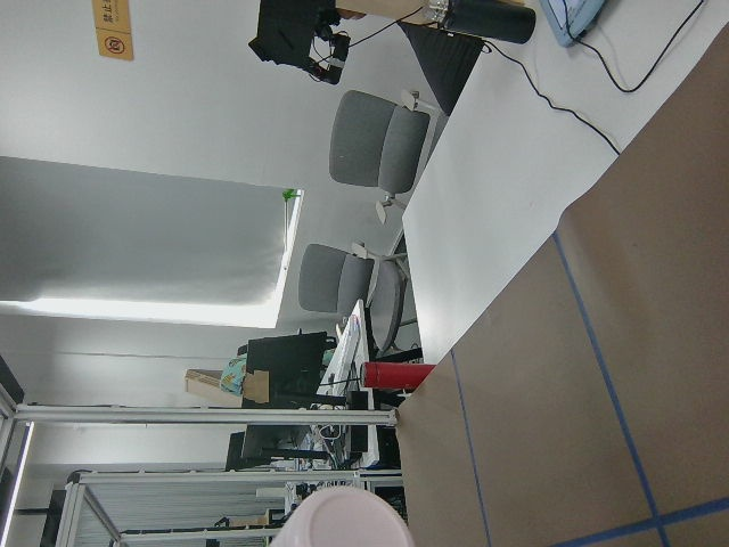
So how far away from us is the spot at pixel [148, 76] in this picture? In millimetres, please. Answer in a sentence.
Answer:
The camera is separated from the spot at pixel [148, 76] by 2663 millimetres.
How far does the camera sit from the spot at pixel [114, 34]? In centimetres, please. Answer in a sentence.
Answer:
From the viewpoint of this photo, the spot at pixel [114, 34] is 247.4 centimetres away.
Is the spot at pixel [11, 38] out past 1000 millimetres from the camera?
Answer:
yes
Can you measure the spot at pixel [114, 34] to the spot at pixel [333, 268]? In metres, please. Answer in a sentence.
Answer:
From the spot at pixel [114, 34] to the spot at pixel [333, 268] it is 1.633 metres.
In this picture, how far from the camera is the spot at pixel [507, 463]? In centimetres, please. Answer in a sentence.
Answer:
In camera coordinates, the spot at pixel [507, 463] has a depth of 86.4 centimetres.
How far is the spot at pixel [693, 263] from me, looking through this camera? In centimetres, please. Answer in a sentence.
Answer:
The spot at pixel [693, 263] has a depth from the camera of 54.8 centimetres.
